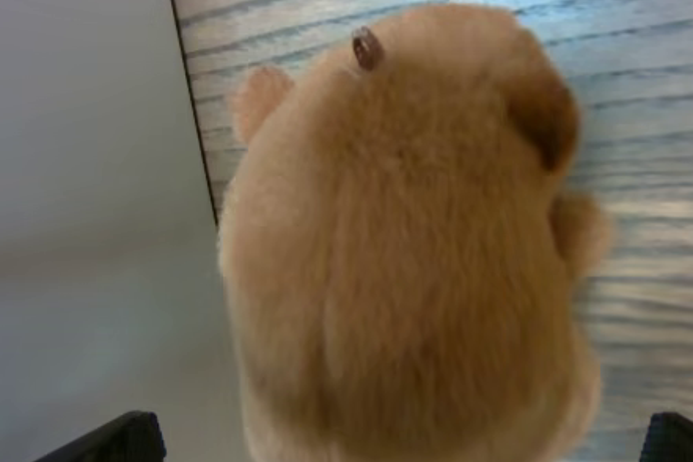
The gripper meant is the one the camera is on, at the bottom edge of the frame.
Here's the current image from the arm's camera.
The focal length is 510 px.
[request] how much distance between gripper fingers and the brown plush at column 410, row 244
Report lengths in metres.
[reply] Approx. 0.041 m
